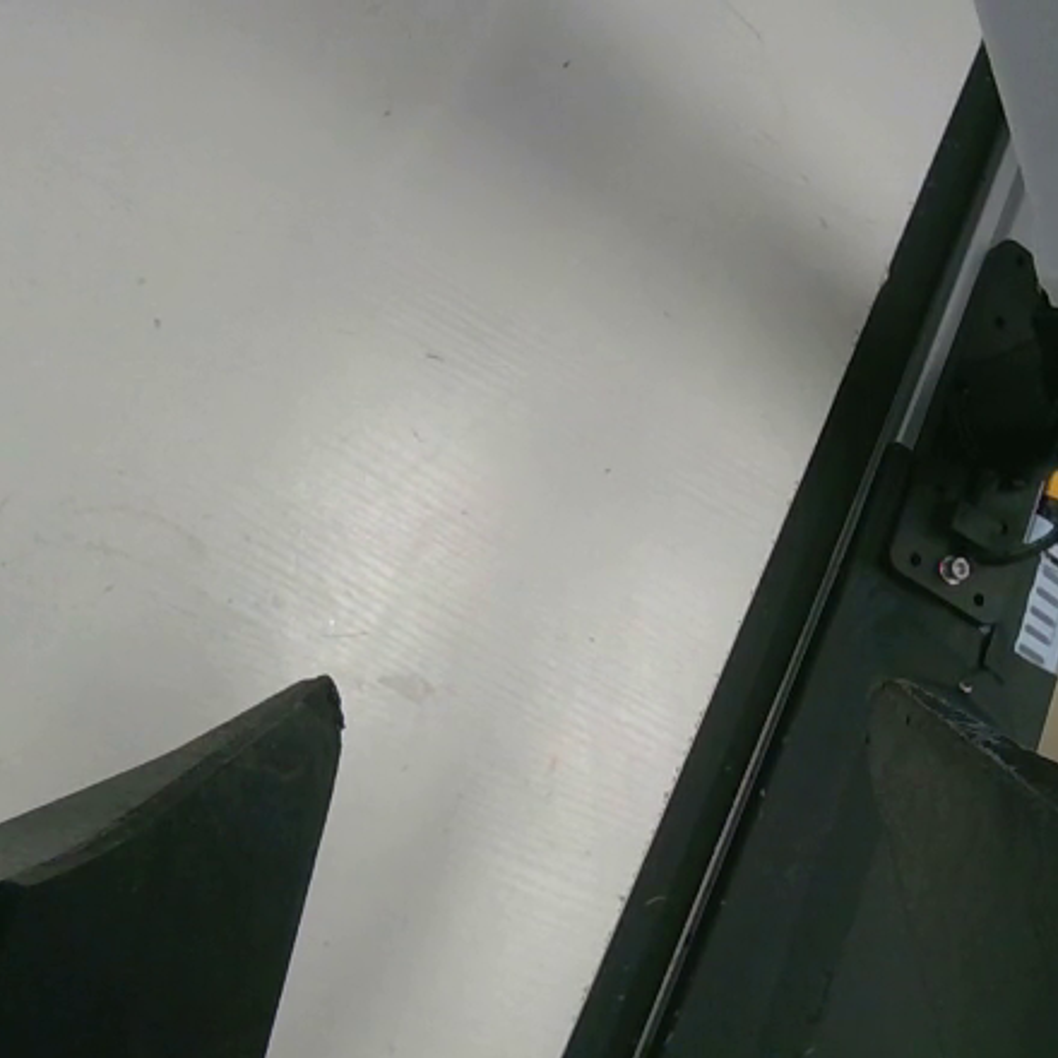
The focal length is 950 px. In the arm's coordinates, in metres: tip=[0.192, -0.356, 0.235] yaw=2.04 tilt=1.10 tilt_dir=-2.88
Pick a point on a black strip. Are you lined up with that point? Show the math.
Black strip: pixel (614, 1020)
Where the gripper would land if lowered vertically: (388, 731)
Error right in the image ≈ 0.092 m
Error up in the image ≈ -0.112 m
Image right, in the arm's axes = (cos(yaw), sin(yaw)) = (cos(2.04), sin(2.04)) = (-0.452, 0.892)
Image up, in the arm's axes = (-sin(yaw), cos(yaw)) = (-0.892, -0.452)
Move = error right * image right + error up * image up = 0.092 * (-0.452, 0.892) + (-0.112) * (-0.892, -0.452) = (0.058, 0.133) m
Goal = tip + move = (0.192, -0.356) + (0.058, 0.133) = (0.250, -0.223) m
Length of the move = sqrt(0.058^2 + 0.133^2) = 0.145 m
Lined up (within 0.02 m)? 0.145 >= 0.02, so no
